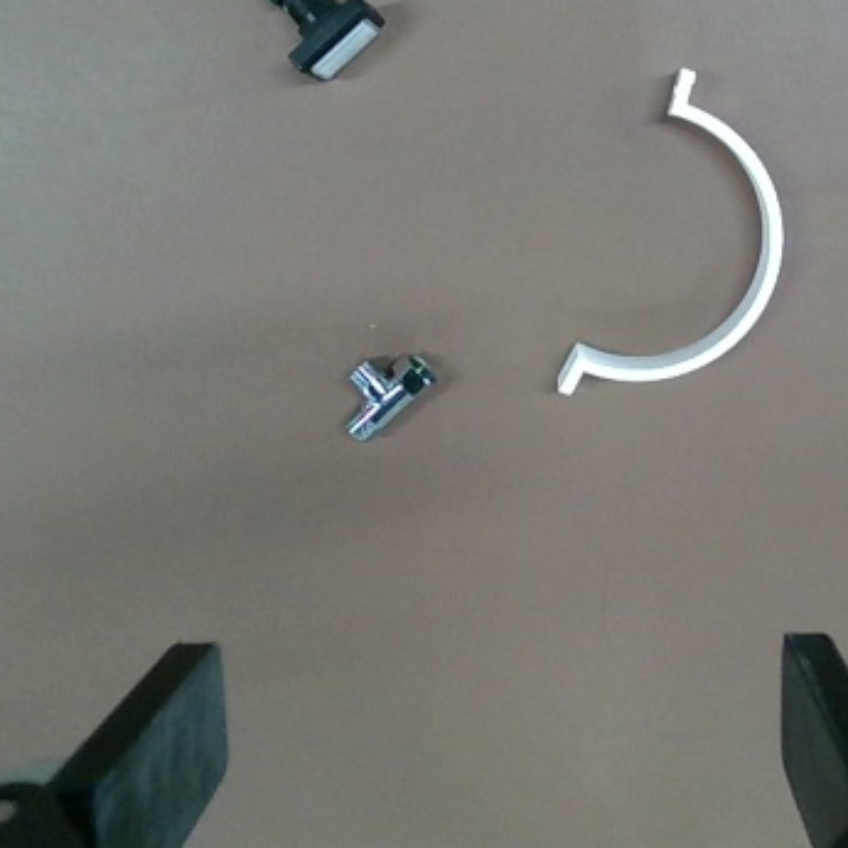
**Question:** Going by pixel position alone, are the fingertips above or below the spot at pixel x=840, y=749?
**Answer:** above

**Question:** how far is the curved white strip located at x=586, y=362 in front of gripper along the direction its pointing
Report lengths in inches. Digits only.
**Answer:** 15.3

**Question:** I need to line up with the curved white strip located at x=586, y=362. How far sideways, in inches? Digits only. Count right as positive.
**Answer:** +0.8

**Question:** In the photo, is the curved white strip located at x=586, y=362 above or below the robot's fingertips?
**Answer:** above

